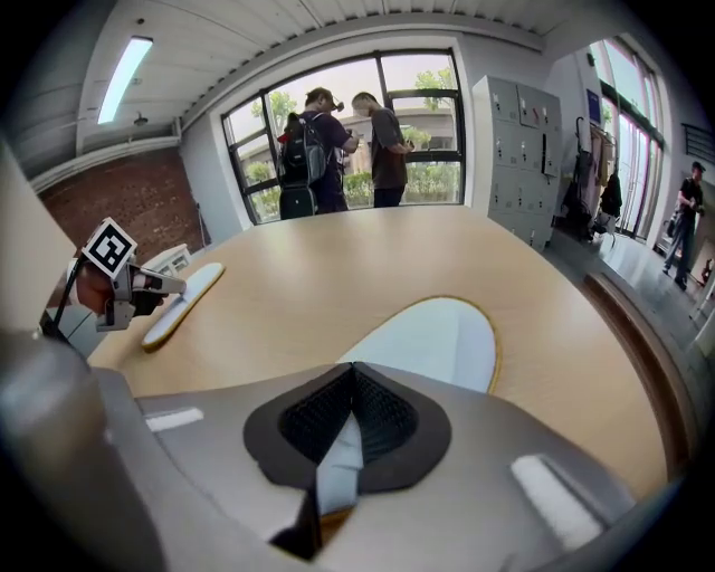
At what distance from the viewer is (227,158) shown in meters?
1.963

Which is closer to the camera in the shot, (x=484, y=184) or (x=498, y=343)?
(x=498, y=343)

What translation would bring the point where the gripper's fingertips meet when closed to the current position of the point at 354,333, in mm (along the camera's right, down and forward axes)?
(4, -3, 47)

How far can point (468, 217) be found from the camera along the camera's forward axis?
401 millimetres

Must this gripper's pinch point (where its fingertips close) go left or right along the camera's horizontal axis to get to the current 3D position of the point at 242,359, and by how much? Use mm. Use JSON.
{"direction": "left", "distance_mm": 108}

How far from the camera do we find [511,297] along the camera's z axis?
0.151 m

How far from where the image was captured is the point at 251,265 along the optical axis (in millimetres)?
340

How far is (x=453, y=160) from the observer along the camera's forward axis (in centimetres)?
167.5

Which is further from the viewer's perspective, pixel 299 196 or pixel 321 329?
pixel 299 196

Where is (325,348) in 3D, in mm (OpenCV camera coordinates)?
(-29, 61, 144)

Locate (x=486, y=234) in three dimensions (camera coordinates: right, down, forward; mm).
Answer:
(273, -98, 298)

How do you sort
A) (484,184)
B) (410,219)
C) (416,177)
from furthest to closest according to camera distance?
(416,177)
(484,184)
(410,219)

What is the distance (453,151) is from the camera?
63.48 inches

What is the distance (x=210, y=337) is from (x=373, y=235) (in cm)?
34.7

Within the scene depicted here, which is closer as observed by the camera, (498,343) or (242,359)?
(498,343)

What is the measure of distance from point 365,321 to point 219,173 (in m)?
3.393

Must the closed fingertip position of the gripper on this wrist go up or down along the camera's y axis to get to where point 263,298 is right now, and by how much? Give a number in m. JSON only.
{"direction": "up", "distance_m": 0.026}

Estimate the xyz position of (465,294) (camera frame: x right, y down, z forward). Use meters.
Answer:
(0.122, 0.016, 0.171)

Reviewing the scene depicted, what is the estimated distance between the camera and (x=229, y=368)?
132mm

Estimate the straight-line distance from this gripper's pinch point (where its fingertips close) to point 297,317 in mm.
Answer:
98

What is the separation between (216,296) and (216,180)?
3.247 metres

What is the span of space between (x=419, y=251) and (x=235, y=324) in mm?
295

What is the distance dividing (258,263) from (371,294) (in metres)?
0.283

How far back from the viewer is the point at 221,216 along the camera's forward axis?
8.010 feet

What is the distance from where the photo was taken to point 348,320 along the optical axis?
0.170m

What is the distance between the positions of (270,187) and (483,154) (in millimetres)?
2845

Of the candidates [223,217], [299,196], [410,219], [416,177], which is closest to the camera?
[410,219]
